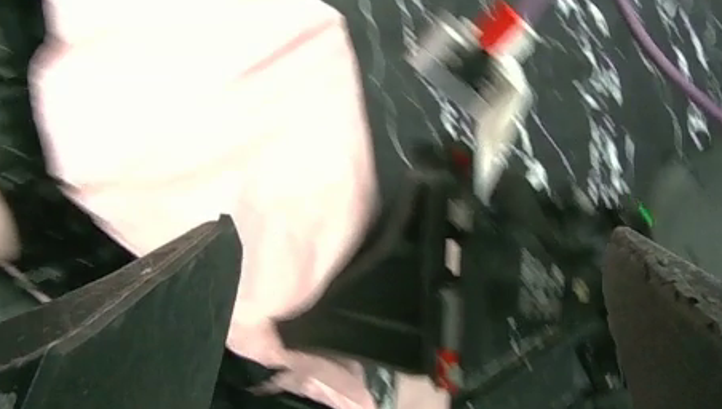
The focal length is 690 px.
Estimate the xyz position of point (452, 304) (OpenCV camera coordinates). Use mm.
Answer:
(40, 42, 295)

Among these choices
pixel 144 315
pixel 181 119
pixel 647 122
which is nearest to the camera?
pixel 144 315

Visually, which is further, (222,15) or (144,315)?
(222,15)

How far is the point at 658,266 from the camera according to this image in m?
0.111

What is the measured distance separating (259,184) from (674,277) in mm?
191

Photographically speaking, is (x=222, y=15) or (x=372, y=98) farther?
(x=372, y=98)

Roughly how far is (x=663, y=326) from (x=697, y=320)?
0.014 meters

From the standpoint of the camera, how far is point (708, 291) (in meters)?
0.098

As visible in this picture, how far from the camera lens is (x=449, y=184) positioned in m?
0.288

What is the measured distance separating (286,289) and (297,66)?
0.302ft

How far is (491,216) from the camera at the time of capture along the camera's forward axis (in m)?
0.286

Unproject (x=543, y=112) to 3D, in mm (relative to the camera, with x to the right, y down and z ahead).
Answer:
(130, -65, 476)

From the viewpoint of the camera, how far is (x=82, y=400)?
0.088 m

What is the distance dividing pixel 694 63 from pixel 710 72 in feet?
0.084

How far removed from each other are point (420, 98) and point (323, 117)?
0.447 feet

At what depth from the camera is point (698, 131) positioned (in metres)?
0.582

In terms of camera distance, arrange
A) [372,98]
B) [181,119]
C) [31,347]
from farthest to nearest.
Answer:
[372,98], [181,119], [31,347]

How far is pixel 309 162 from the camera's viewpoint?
0.293 meters

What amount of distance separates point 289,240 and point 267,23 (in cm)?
8.8

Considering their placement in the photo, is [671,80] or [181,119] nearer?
[181,119]

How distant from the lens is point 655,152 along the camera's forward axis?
544 millimetres

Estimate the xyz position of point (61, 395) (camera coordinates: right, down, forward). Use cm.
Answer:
(-3.4, 2.2, 8.4)

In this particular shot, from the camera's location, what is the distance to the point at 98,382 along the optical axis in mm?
92
